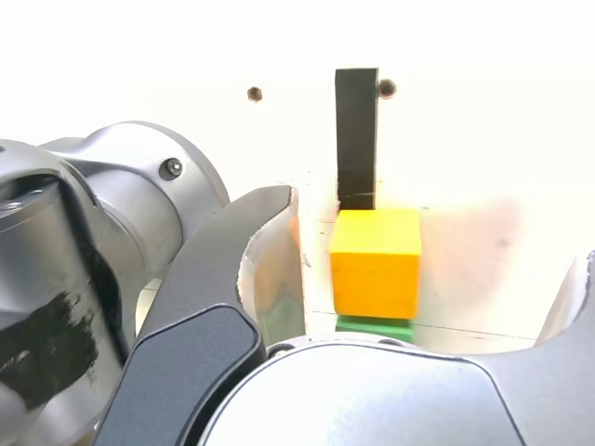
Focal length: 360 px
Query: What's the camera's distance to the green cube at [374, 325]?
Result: It's 18.8 centimetres away.
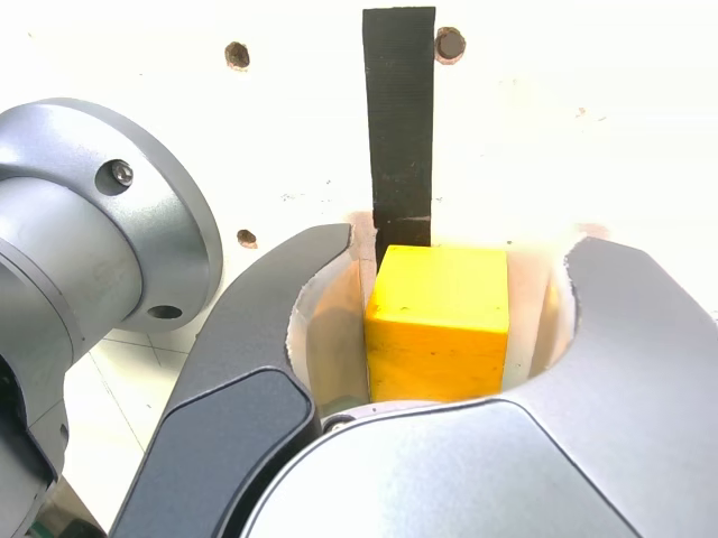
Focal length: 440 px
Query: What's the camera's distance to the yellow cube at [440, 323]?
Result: It's 11.6 centimetres away.
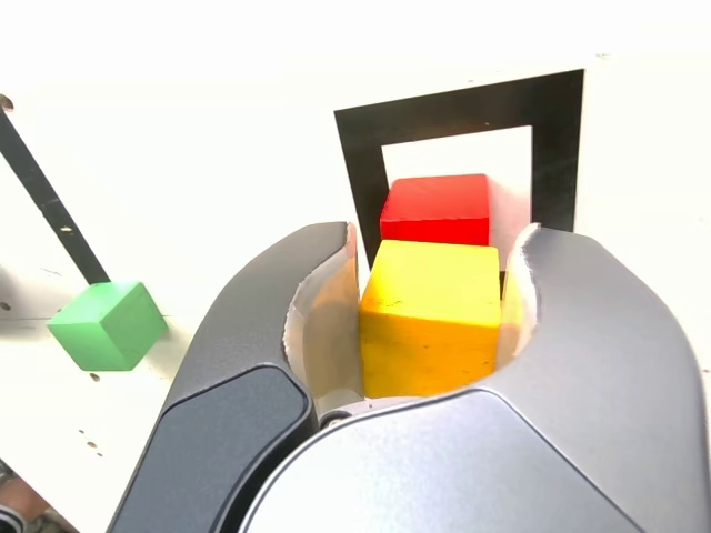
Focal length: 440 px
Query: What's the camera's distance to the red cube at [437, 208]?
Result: It's 16.5 centimetres away.
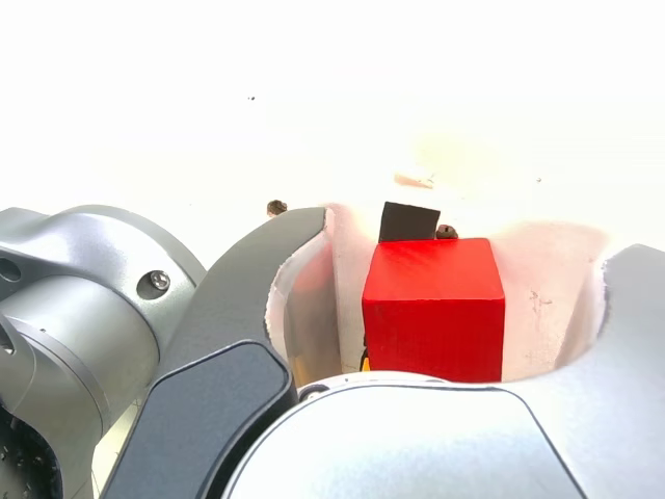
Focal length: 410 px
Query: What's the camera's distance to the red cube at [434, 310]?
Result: It's 11.5 centimetres away.
